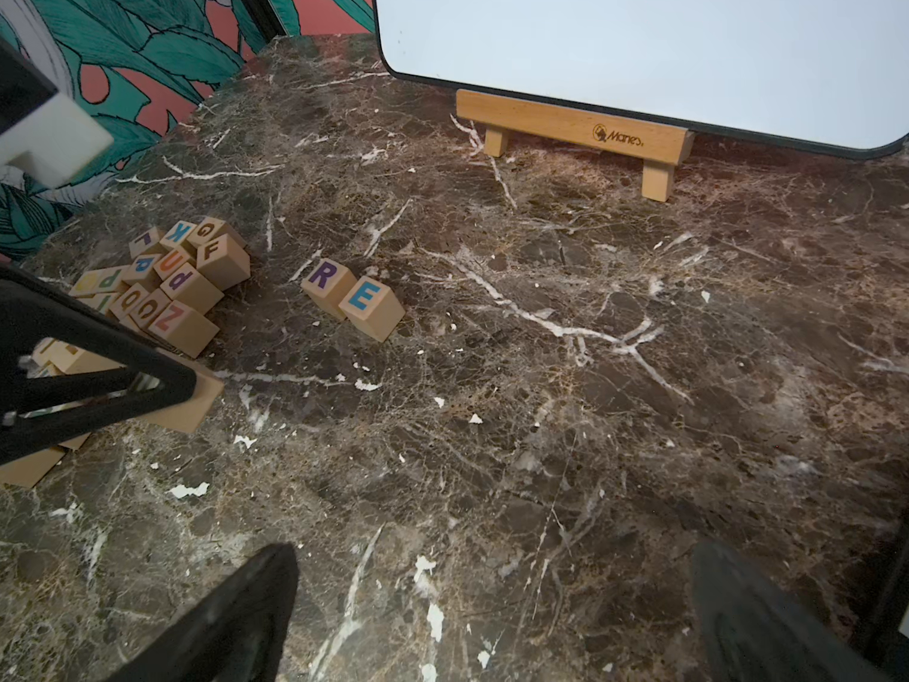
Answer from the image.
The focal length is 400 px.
The sideways correction needed to align the end effector with the whiteboard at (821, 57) is 18.0 cm right.
Aligning the fingers with the whiteboard, as seen in the wrist camera, takes a vertical move of 11.5 cm up.
The approach-axis offset between the TCP and the whiteboard is 19.8 cm.
